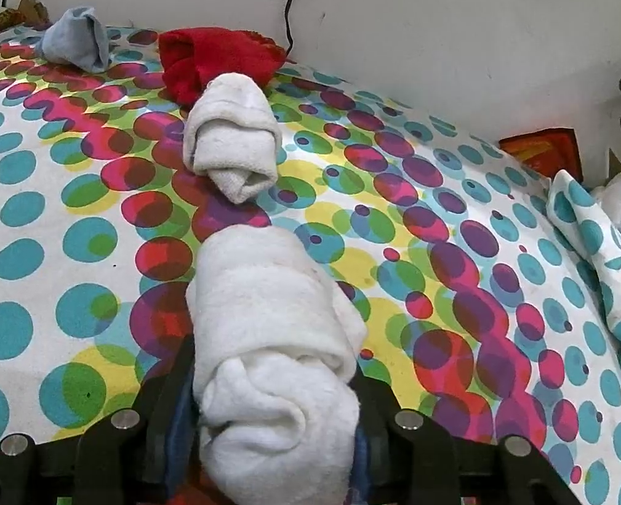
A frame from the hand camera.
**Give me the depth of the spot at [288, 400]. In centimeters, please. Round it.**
8 cm

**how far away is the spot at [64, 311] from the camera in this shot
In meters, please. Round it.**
0.13 m

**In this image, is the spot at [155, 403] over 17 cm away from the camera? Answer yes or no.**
no

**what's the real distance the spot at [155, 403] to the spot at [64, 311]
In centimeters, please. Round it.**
8 cm

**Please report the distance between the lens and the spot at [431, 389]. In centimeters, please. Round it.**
15 cm

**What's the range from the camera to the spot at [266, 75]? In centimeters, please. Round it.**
23 cm

